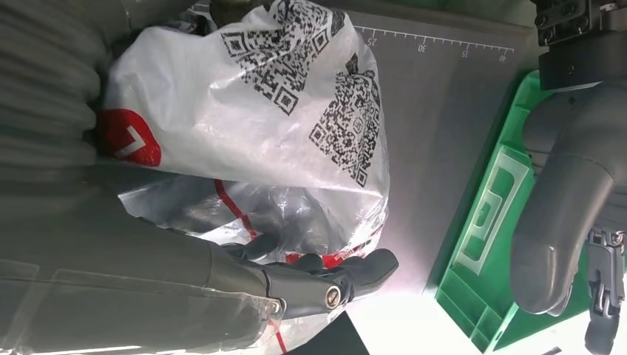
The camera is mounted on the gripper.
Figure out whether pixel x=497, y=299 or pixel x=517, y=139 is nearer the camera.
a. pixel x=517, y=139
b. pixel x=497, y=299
a
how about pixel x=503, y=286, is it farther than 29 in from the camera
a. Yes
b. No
b
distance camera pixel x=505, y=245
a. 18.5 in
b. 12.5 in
a
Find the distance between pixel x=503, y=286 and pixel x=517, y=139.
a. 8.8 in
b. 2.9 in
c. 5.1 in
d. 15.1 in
a
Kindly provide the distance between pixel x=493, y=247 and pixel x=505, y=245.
0.7 in
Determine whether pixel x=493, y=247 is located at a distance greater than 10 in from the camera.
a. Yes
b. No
a
